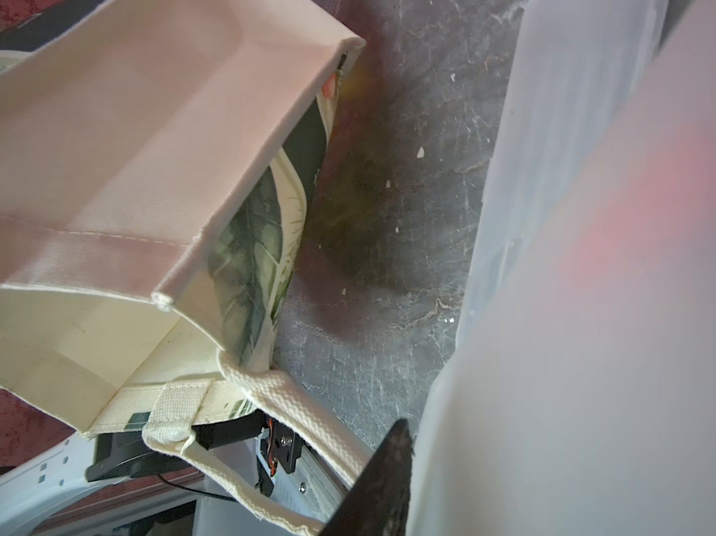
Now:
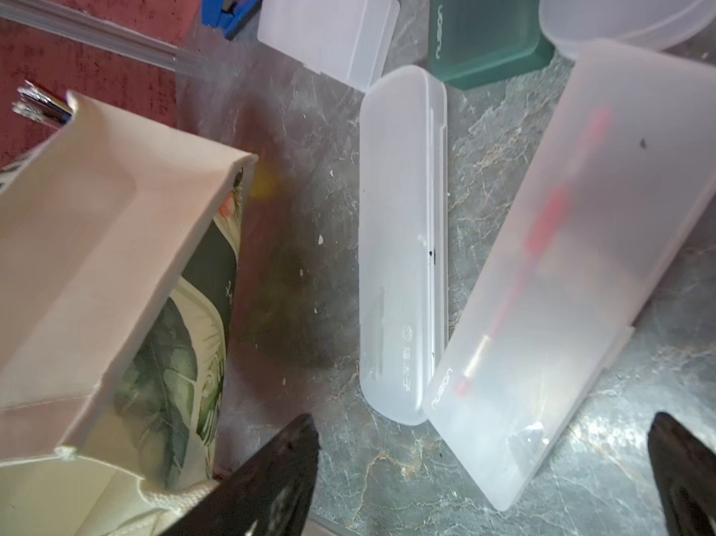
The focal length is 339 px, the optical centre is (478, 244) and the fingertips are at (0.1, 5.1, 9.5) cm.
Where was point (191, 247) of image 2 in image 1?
[294, 119]
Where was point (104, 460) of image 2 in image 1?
[193, 319]
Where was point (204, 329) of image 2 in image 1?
[293, 212]
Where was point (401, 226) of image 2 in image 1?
[552, 160]
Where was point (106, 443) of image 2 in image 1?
[197, 302]
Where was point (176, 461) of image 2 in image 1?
[251, 340]
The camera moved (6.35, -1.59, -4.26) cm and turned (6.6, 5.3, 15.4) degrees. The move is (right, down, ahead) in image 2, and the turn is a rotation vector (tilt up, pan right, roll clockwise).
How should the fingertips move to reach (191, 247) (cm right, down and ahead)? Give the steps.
Same point in image 1: (294, 119)
Lens distortion: small
Corrected for the turn = (294, 119) rotated by (-6.6, -5.3, -15.4) degrees = (234, 214)
Disparity in x = 234 - 191 = 43 px
Pixels from centre = 234 - 478 = -244 px
Depth = (focal length * move right - pixels from centre * move ahead) / disparity = (339 * 6.35 - (-244) * (-4.26)) / 43 = (2152.65 - 1039.44) / 43 = 1113.21 / 43 = 25.9 cm
Right of the camera = (x - centre x) * depth / focal length = (191 - 478) * 25.9 / 339 = -21.9 cm
Down from the camera = (y - centre y) * depth / focal length = (247 - 244) * 25.9 / 339 = 0.2 cm
Offset = (right, down, depth) - fingertips = (-21.9, 0.2, 25.9) - (0.1, 5.1, 9.5) = (-22.0, -4.9, 16.4) cm
If I closed now, would that point be between the fingertips? no
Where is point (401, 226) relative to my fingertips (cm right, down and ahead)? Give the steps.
Same point in image 1: (552, 160)
Lens distortion: small
Corrected for the turn = (552, 160) rotated by (-6.6, -5.3, -15.4) degrees = (500, 189)
Disparity in x = 500 - 401 = 99 px
Pixels from centre = 500 - 478 = 22 px
Depth = (focal length * move right - pixels from centre * move ahead) / disparity = (339 * 6.35 - 22 * (-4.26)) / 99 = (2152.65 - (-93.72)) / 99 = 2246.37 / 99 = 22.7 cm
Right of the camera = (x - centre x) * depth / focal length = (401 - 478) * 22.7 / 339 = -5.2 cm
Down from the camera = (y - centre y) * depth / focal length = (226 - 244) * 22.7 / 339 = -1.2 cm
Offset = (right, down, depth) - fingertips = (-5.2, -1.2, 22.7) - (0.1, 5.1, 9.5) = (-5.3, -6.3, 13.2) cm
If I closed now, would that point be between the fingertips? no
